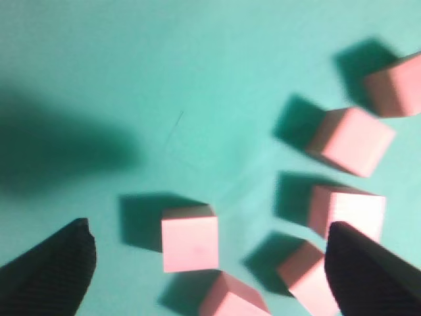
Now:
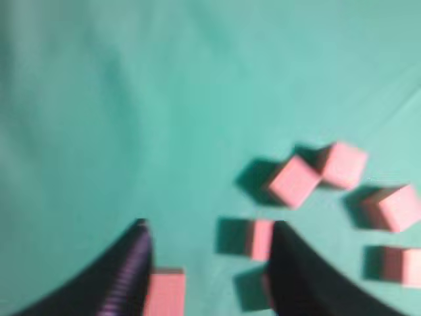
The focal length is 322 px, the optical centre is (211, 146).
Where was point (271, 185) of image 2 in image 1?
[389, 71]
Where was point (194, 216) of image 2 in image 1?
[265, 80]
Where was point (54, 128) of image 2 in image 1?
out of view
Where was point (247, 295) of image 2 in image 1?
[290, 199]
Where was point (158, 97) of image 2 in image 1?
out of view
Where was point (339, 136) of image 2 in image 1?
out of view
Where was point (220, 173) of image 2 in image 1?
[319, 40]
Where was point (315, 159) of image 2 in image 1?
out of view
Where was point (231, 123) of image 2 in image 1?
out of view
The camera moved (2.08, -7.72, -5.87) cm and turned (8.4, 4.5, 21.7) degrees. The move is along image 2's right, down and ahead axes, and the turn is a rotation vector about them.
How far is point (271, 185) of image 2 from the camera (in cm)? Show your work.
In image 1: (389, 71)
Lens distortion: small
Without the rotation = (389, 71) rotated by (-8.4, -4.5, -21.7) degrees = (324, 69)
Disparity in y = 69 − 185 = -116 px
Pixels from centre = 69 − 146 = -77 px
Depth = (focal length × move down − pixels from centre × move ahead) ÷ disparity = (322 × (-7.72) − (-77) × (-5.87)) ÷ (-116) = (-2485.84 − 451.99) ÷ (-116) = -2937.83 ÷ (-116) = 25.3 cm
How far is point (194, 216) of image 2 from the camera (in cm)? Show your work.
In image 1: (265, 80)
Lens distortion: small
Without the rotation = (265, 80) rotated by (-8.4, -4.5, -21.7) degrees = (220, 117)
Disparity in y = 117 − 216 = -99 px
Pixels from centre = 117 − 146 = -29 px
Depth = (focal length × move down − pixels from centre × move ahead) ÷ disparity = (322 × (-7.72) − (-29) × (-5.87)) ÷ (-99) = (-2485.84 − 170.23) ÷ (-99) = -2656.07 ÷ (-99) = 26.8 cm
